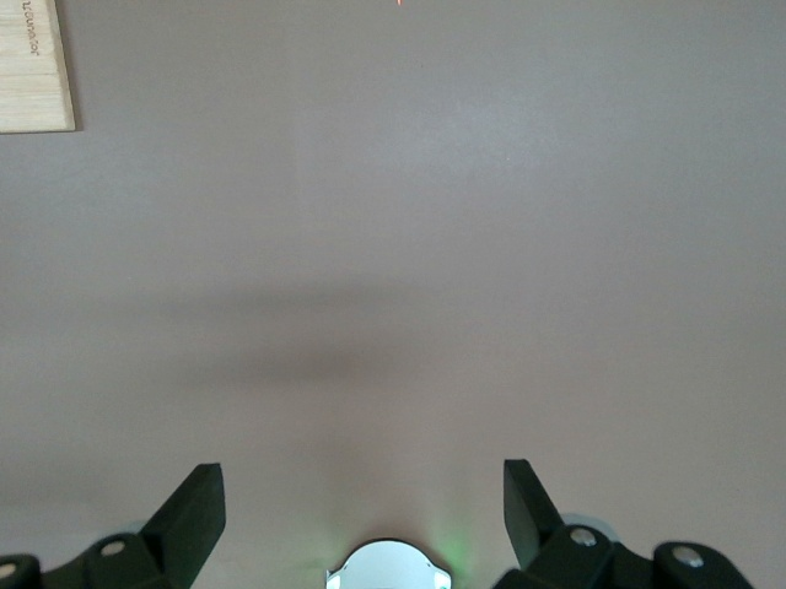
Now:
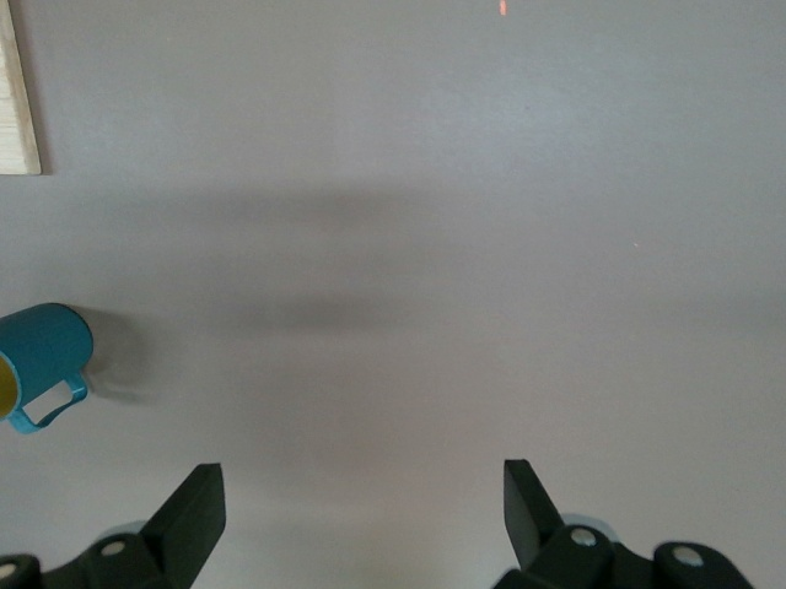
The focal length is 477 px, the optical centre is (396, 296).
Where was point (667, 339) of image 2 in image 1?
[542, 227]
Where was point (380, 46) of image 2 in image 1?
[320, 27]
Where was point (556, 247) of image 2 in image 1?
[455, 162]
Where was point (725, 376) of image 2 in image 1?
[587, 253]
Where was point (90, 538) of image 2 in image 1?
[106, 434]
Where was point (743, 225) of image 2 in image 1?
[581, 139]
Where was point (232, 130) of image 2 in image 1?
[219, 90]
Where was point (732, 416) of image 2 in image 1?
[597, 285]
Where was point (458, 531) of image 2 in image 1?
[405, 400]
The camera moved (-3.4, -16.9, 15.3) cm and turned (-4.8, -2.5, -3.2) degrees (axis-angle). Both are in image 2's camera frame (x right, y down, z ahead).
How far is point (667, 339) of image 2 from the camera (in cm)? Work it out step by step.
Match in image 1: (542, 227)
Lens distortion: small
With the camera's turn undone = (542, 227) rotated by (4.8, 2.5, 3.2) degrees = (572, 193)
Disparity in y = 193 − 339 = -146 px
Pixels from centre = 193 − 296 = -103 px
Depth = (focal length × move down − pixels from centre × move ahead) ÷ disparity = (477 × (-16.9) − (-103) × 15.3) ÷ (-146) = (-8061.3 − (-1575.9)) ÷ (-146) = -6485.4 ÷ (-146) = 44.4 cm
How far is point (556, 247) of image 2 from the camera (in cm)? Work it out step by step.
Match in image 1: (455, 162)
Lens distortion: small
With the camera's turn undone = (455, 162) rotated by (4.8, 2.5, 3.2) degrees = (487, 121)
Disparity in y = 121 − 247 = -126 px
Pixels from centre = 121 − 296 = -175 px
Depth = (focal length × move down − pixels from centre × move ahead) ÷ disparity = (477 × (-16.9) − (-175) × 15.3) ÷ (-126) = (-8061.3 − (-2677.5)) ÷ (-126) = -5383.8 ÷ (-126) = 42.7 cm
